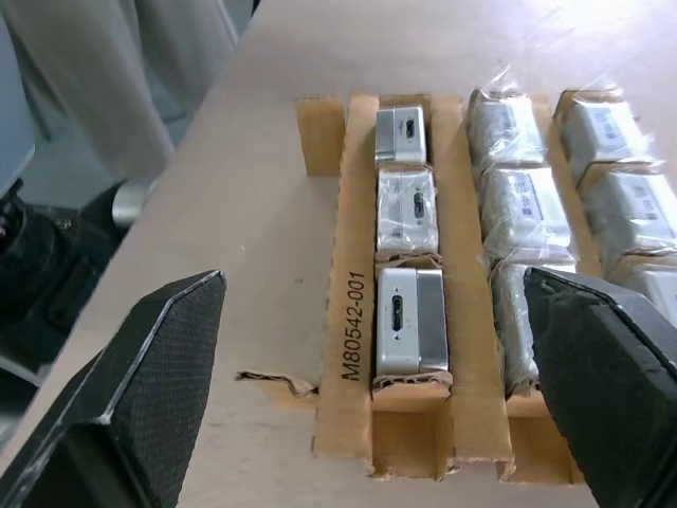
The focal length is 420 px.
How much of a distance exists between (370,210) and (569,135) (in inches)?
4.09

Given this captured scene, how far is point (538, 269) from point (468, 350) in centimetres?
6.0

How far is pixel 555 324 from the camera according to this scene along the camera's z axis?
0.08m

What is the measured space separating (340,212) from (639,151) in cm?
13.1

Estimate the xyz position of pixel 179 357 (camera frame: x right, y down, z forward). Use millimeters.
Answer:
(-28, 19, 74)

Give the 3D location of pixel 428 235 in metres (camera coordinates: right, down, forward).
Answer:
(0.036, -0.005, 0.162)

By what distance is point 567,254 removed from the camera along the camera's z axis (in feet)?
0.49

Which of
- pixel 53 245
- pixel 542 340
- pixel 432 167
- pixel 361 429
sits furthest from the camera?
pixel 53 245

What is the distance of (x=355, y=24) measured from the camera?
341 millimetres

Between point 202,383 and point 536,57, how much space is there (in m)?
0.31

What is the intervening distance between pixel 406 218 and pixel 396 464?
0.09 metres

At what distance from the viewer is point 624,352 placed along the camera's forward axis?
0.209ft

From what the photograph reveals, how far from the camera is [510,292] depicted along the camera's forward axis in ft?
0.48

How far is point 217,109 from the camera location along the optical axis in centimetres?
29.4

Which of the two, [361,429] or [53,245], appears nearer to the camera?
[361,429]

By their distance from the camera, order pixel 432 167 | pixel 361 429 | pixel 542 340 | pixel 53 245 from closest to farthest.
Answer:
pixel 542 340
pixel 361 429
pixel 432 167
pixel 53 245

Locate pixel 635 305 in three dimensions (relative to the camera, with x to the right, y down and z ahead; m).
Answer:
(0.051, 0.010, 0.071)

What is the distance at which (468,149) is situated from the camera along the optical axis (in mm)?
203

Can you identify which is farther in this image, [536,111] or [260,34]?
[260,34]

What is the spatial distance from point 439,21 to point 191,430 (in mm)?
350

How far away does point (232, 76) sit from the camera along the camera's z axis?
315 mm

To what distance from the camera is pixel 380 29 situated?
1.093 ft

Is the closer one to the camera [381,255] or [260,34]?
[381,255]
